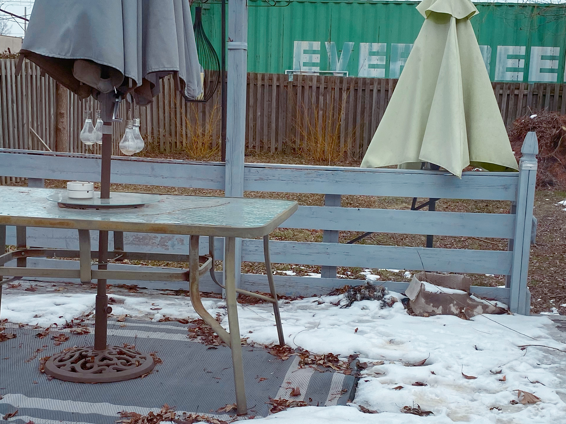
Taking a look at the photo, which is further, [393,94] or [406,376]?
[393,94]

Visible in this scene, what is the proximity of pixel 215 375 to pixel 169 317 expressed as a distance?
1083 mm

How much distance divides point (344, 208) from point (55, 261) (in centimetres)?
218

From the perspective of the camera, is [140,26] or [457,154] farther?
[457,154]

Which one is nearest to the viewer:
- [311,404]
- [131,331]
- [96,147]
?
[311,404]

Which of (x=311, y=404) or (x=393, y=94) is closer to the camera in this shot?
(x=311, y=404)

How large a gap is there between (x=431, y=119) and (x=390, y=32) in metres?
10.4

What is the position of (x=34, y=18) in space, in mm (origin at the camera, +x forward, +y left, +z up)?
(3116, 986, 769)

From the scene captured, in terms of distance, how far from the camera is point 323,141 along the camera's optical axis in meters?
11.1

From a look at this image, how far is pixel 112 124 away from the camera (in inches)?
134

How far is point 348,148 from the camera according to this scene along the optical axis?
1258 centimetres

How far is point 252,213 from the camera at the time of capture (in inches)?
134

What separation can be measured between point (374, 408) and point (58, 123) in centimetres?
717

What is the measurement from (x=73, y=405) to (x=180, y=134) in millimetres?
9377

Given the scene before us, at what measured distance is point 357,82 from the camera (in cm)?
1310

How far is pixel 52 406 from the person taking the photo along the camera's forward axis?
10.3 feet

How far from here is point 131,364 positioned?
360 cm

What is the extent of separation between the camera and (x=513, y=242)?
4872 mm

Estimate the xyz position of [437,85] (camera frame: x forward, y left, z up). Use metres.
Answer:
(4.90, -0.98, 0.79)

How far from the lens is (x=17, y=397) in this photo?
3.24m

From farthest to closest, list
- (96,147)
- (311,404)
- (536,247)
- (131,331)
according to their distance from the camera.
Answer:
1. (96,147)
2. (536,247)
3. (131,331)
4. (311,404)

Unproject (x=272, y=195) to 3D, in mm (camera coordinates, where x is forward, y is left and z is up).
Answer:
(9436, 126, 201)

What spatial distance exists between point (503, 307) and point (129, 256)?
8.09ft
